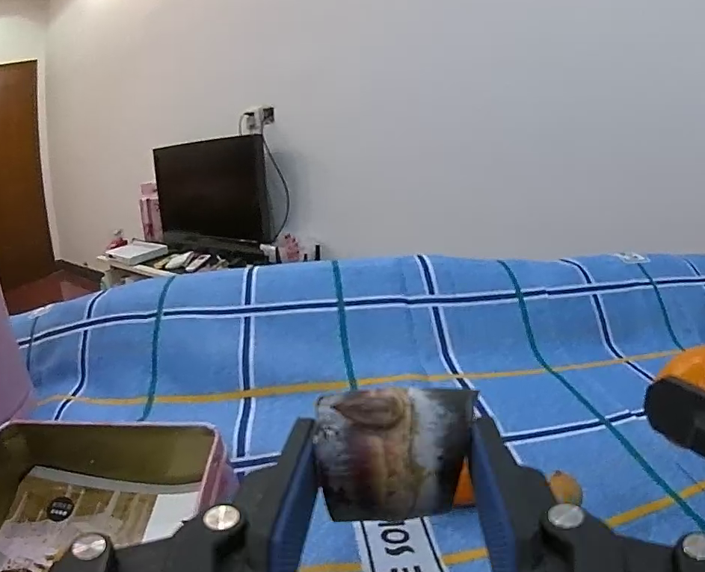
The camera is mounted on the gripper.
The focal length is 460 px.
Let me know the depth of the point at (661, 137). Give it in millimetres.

1015mm

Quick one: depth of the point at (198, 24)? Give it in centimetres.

191.1cm

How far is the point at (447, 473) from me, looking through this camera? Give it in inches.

4.2in

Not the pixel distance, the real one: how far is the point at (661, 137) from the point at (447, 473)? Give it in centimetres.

131.7cm

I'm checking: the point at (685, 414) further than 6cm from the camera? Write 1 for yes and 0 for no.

1

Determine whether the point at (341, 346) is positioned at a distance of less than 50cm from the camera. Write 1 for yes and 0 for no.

1

